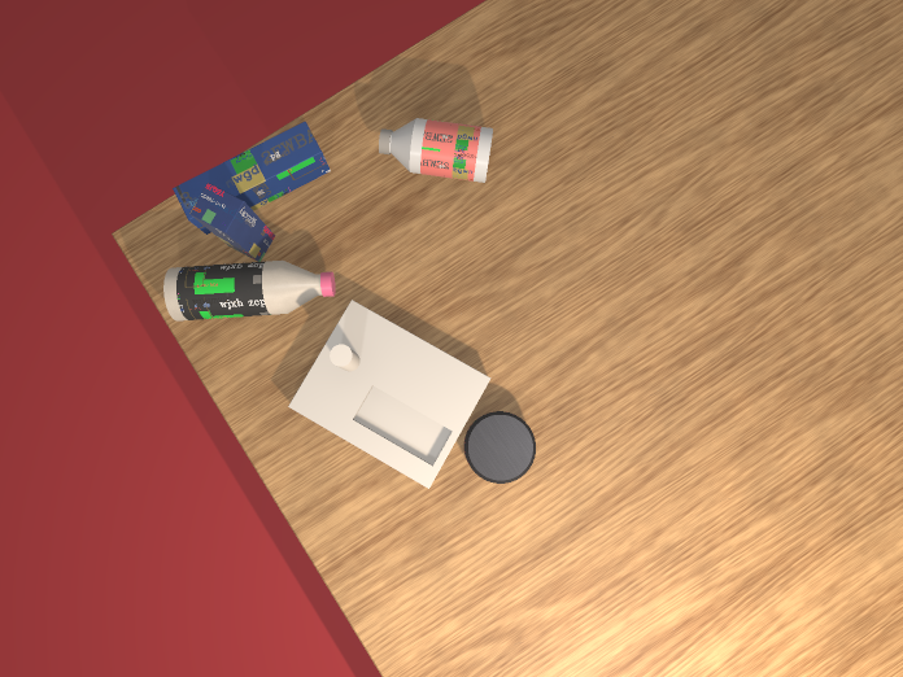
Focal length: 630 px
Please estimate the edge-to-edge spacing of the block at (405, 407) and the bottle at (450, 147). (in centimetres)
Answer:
18 centimeters
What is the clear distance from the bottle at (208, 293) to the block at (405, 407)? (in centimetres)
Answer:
2 centimeters
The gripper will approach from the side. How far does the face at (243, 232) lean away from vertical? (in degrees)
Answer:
0°
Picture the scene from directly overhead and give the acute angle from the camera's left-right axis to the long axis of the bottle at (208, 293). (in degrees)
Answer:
4°
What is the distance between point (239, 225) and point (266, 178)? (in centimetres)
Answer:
9 centimeters
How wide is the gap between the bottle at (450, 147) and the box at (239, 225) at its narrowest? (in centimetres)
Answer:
17 centimeters
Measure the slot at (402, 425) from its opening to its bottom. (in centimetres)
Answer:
1 centimeter
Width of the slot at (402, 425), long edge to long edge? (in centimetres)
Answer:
5 centimeters
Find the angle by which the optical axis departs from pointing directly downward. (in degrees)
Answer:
8°
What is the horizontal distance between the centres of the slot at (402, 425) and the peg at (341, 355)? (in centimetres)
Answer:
10 centimeters
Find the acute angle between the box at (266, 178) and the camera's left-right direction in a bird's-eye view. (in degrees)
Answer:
28°
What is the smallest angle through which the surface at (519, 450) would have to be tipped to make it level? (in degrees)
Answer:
0°
